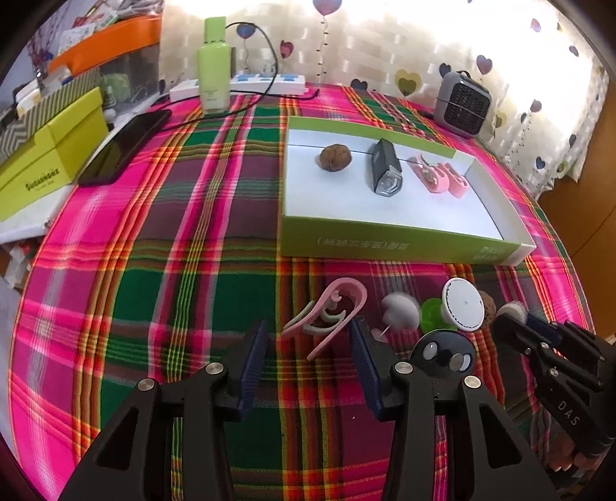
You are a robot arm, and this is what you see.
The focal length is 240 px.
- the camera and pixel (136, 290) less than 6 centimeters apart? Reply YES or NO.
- NO
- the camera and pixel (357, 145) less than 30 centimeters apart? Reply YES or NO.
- YES
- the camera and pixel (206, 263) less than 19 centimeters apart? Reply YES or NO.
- YES
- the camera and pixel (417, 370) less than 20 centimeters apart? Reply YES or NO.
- YES
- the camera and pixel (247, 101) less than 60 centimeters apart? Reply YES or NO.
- YES
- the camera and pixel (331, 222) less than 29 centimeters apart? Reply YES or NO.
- YES
